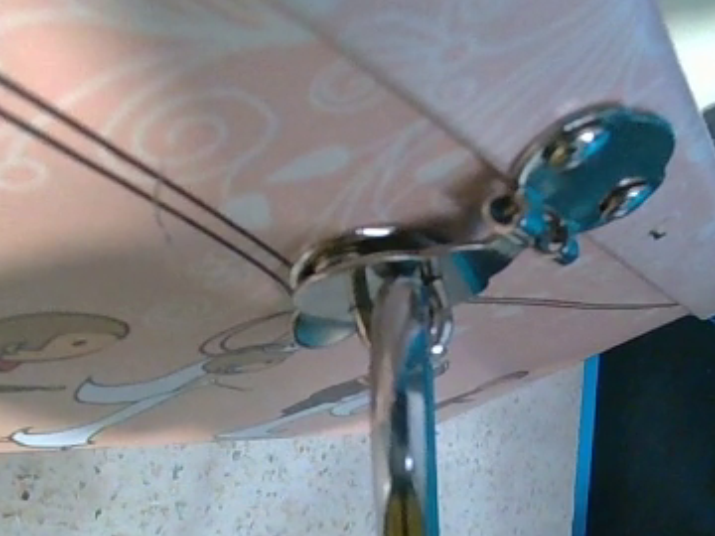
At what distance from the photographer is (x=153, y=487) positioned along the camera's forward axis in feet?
0.70

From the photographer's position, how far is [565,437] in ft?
1.77

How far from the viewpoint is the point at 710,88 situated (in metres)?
0.41

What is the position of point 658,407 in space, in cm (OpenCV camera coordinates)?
(25.2, 11.6, 62.0)

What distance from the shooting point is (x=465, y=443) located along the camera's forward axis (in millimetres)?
391

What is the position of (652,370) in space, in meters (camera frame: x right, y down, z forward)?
(0.250, 0.086, 0.631)

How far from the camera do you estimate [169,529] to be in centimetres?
21.7

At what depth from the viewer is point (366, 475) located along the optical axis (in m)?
0.31

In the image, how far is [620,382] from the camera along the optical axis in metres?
0.64

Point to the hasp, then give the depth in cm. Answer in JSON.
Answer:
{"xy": [382, 257], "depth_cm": 7.1}

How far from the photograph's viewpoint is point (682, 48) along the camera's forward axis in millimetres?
409
